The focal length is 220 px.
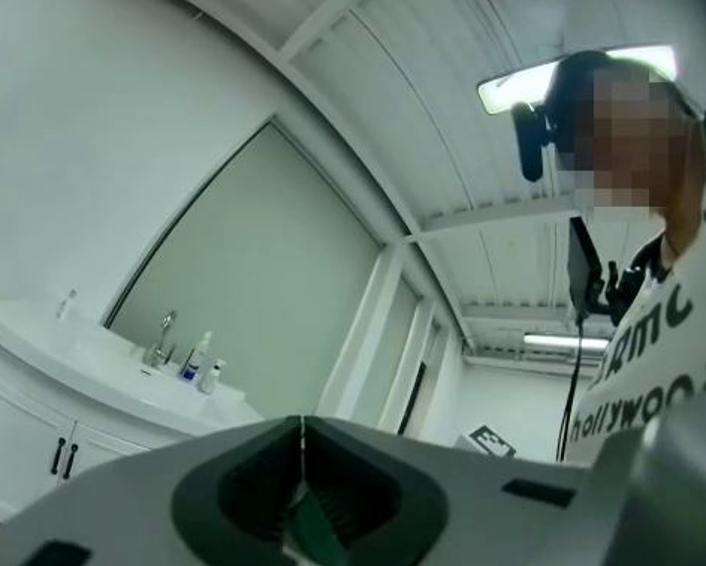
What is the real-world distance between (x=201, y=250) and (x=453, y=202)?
82.79 inches

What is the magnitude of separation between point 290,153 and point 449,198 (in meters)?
1.430

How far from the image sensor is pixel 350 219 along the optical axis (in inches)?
79.52

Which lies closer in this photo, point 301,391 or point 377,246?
point 301,391

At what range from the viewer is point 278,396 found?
1355 millimetres

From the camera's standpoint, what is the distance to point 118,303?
70.9 cm

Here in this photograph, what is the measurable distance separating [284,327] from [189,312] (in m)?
0.624

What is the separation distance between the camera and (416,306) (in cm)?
285.9

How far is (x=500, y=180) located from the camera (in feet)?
5.645

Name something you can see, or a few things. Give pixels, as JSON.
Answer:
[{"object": "door handles", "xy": [54, 466]}]

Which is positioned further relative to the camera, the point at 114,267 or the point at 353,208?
the point at 353,208

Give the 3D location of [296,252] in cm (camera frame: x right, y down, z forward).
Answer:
(-38.7, -22.0, 154.6)

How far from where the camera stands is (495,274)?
2563 mm

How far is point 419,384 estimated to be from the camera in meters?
2.914

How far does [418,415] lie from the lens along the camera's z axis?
267.3 cm

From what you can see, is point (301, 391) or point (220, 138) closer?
point (220, 138)

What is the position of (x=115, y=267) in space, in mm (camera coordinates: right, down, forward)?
(-946, -94, 613)

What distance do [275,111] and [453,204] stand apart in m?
1.689
